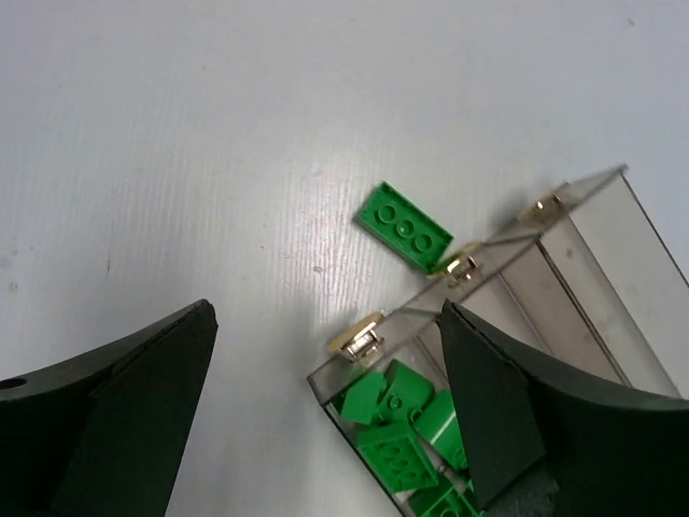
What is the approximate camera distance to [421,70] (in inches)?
12.11

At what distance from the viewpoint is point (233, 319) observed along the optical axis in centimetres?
26.9

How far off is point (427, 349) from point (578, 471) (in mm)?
229

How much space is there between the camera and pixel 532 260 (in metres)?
0.265

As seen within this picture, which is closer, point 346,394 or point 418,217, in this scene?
point 346,394

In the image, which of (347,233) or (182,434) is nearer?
(182,434)

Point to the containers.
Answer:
[560, 269]

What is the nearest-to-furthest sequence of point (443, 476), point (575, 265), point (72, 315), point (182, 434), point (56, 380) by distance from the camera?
point (56, 380), point (182, 434), point (72, 315), point (443, 476), point (575, 265)

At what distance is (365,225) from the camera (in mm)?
283

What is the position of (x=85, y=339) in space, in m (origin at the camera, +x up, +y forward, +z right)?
(-0.045, 0.250, -0.155)

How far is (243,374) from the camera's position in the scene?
26.9 cm

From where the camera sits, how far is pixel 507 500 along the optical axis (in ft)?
0.296

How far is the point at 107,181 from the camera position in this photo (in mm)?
258

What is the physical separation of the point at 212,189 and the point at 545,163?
0.249 meters

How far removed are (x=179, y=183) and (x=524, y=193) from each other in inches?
9.78

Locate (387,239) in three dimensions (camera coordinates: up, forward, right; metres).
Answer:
(0.017, 0.282, 0.028)

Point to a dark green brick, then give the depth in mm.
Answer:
[403, 225], 292 mm

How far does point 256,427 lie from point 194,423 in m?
0.038

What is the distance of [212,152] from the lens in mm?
272
